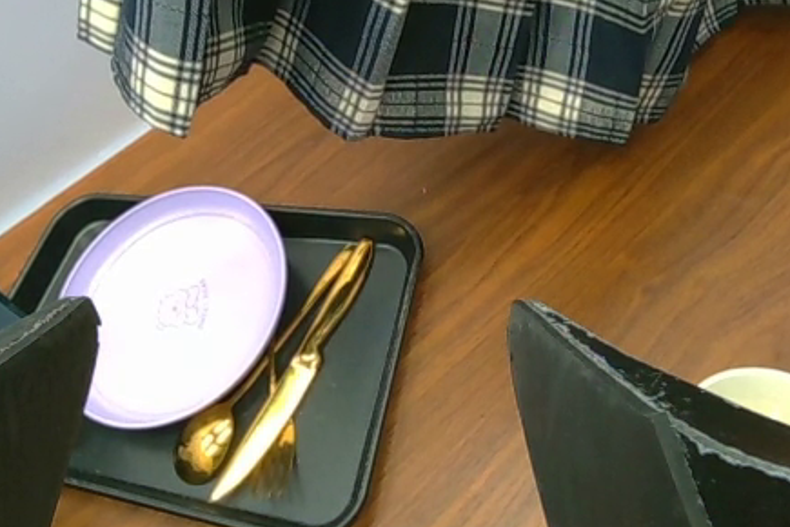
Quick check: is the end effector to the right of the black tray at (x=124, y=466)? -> Yes.
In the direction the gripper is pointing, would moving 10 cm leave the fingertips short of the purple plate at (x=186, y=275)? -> Yes.
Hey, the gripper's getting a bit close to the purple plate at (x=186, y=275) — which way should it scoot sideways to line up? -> Left.
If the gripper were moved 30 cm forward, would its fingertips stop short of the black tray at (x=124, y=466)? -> No.
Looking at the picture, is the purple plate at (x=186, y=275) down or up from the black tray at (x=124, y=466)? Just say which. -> Up.
